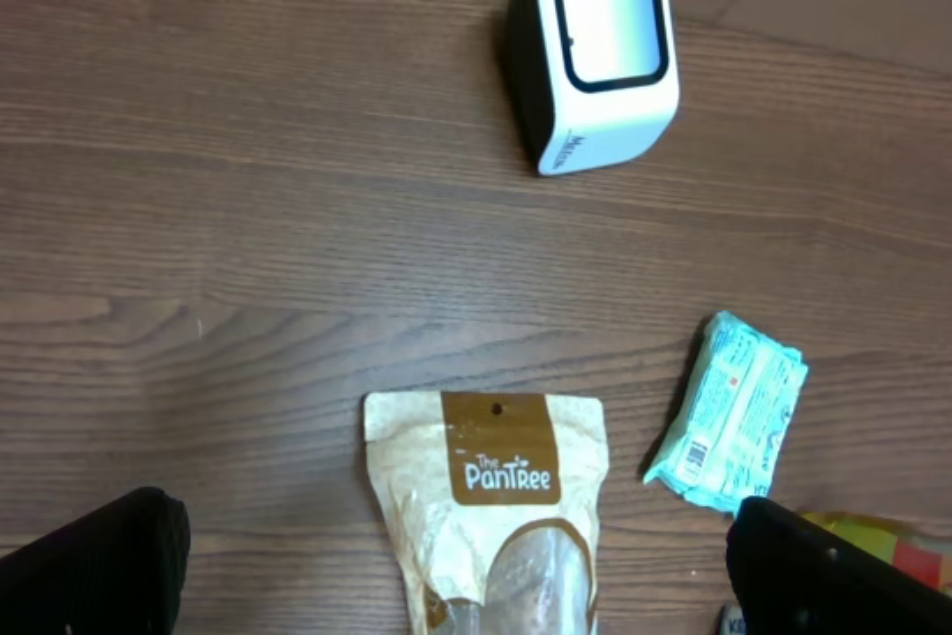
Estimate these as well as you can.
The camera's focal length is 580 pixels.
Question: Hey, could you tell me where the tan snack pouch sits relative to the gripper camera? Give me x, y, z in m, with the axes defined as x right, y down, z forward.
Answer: [0.020, 0.078, 0.315]

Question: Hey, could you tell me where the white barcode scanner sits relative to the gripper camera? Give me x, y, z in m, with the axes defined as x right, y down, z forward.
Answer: [0.079, -0.158, 0.332]

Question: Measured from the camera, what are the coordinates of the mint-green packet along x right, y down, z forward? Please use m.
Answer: [0.166, 0.089, 0.360]

